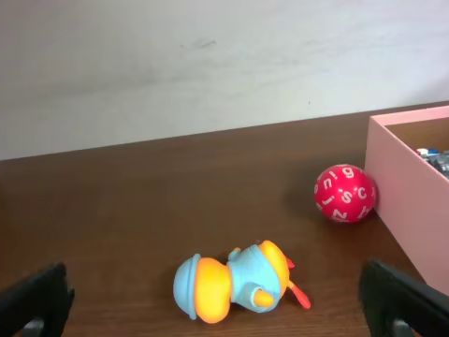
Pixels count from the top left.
shift to point the gripper at the duck toy:
right: 26 mm, down: 120 mm
the red numbered ball sideways distance from gripper:
right: 133 mm
remaining stroke from the gripper tips to the duck toy:
112 mm
gripper advance to level with the red numbered ball:
208 mm
